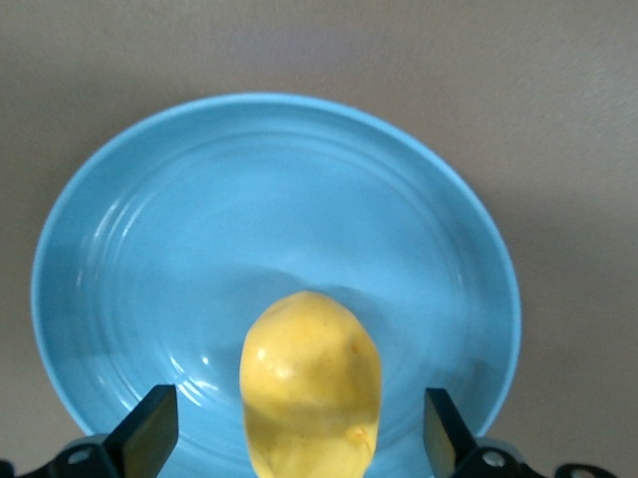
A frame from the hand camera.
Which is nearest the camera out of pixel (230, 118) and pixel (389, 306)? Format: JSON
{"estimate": "pixel (230, 118)"}
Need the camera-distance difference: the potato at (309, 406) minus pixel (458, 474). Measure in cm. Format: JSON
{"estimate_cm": 4.2}
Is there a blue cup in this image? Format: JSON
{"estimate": false}
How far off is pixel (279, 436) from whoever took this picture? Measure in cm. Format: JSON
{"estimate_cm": 14.3}
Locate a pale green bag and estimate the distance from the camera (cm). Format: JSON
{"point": null, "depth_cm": null}
